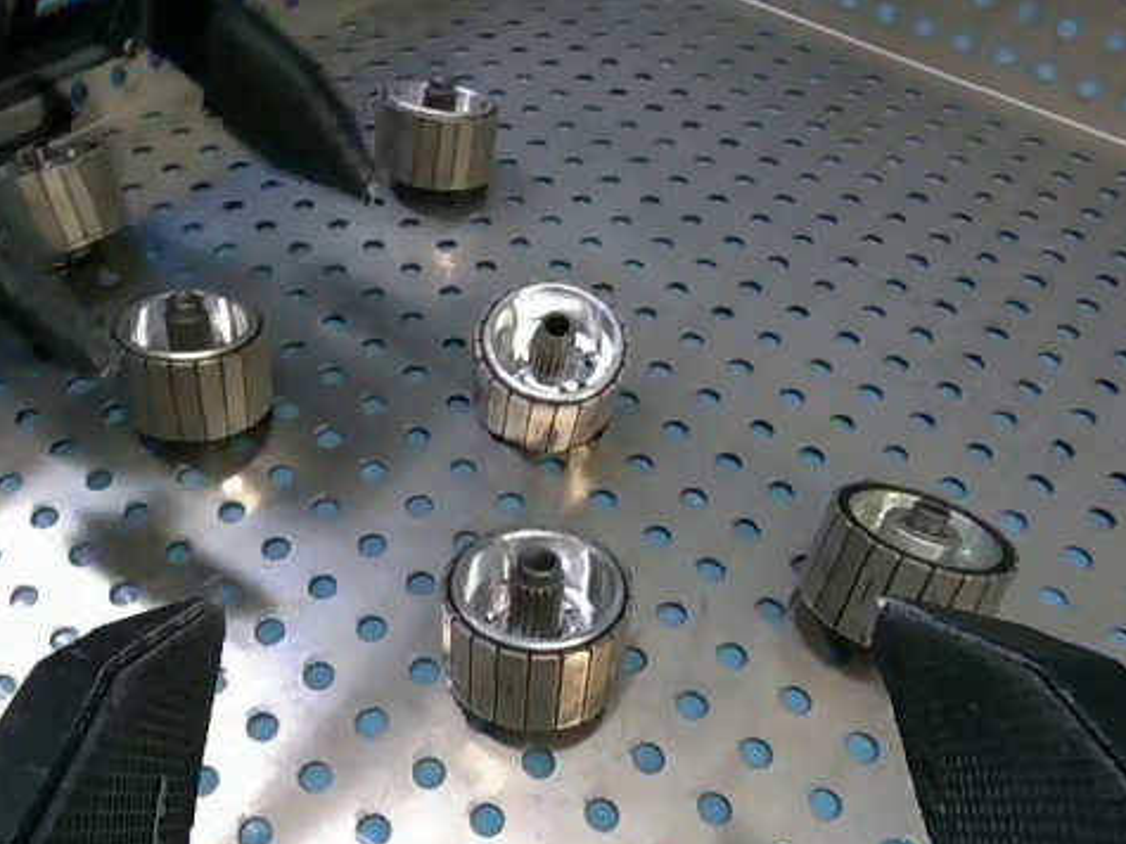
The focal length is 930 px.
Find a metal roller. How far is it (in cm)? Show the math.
Pixel: (532, 598)
Edge pixels: (535, 529), (535, 731)
Apparent size = 731 - 529 = 202 px
Actual size: about 3.9 cm
Distance from the camera = focal length * actual size / apparent size = 930 * 3.9 / 202 = 18.0 cm
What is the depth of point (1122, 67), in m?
0.317
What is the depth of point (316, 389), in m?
0.240
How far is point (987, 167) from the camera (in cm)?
30.3
